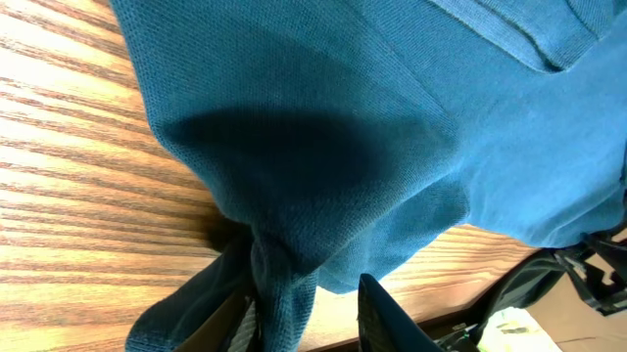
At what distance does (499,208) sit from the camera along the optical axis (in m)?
0.278

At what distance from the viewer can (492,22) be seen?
131 mm

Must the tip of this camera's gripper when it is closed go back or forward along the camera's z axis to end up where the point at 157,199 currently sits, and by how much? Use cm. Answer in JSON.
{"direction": "forward", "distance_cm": 2.0}

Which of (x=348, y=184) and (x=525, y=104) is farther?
(x=525, y=104)

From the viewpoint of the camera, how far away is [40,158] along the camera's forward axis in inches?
3.48

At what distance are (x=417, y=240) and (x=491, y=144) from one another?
0.077 m

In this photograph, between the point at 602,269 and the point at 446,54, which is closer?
the point at 446,54

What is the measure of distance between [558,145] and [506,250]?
0.717ft

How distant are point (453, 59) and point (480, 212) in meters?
0.168

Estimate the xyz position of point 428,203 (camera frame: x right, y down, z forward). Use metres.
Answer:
(0.071, 0.017, 0.196)

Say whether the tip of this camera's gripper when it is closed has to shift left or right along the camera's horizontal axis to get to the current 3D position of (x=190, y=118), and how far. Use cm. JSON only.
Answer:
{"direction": "left", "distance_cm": 3.7}

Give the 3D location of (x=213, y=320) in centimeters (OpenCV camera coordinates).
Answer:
(-2.1, 3.0, 6.5)

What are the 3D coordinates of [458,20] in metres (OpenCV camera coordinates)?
(0.057, -0.062, 0.124)

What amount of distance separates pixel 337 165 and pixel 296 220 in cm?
2.9

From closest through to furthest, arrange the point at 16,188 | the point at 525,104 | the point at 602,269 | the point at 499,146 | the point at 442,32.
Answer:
the point at 16,188 → the point at 442,32 → the point at 525,104 → the point at 499,146 → the point at 602,269

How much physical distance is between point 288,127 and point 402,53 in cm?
5.3

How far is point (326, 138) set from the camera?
0.122 m

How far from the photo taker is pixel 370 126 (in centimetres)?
13.1

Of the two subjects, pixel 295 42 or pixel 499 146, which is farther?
pixel 499 146

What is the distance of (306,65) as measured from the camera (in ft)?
0.353

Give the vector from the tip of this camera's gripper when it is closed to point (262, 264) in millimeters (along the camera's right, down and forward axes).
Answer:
(-15, -7, 0)

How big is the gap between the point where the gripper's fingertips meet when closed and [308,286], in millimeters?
7

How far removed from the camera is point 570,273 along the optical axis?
1.660 ft

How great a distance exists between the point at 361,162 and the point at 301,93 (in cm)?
3.4

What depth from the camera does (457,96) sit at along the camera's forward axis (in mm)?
154

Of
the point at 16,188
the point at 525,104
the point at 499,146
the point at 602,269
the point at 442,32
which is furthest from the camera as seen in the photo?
the point at 602,269

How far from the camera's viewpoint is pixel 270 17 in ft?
0.303
